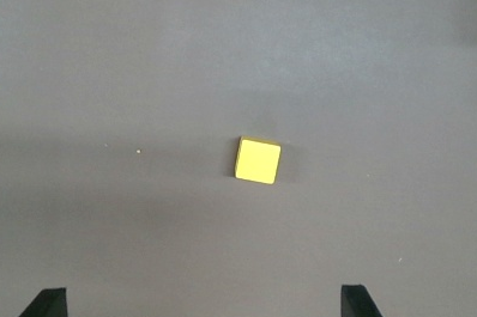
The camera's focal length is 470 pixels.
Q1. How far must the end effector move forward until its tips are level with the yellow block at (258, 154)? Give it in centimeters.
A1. approximately 41.5 cm

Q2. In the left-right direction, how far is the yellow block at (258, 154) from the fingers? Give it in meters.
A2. right by 0.043 m

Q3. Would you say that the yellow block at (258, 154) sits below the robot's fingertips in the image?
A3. no

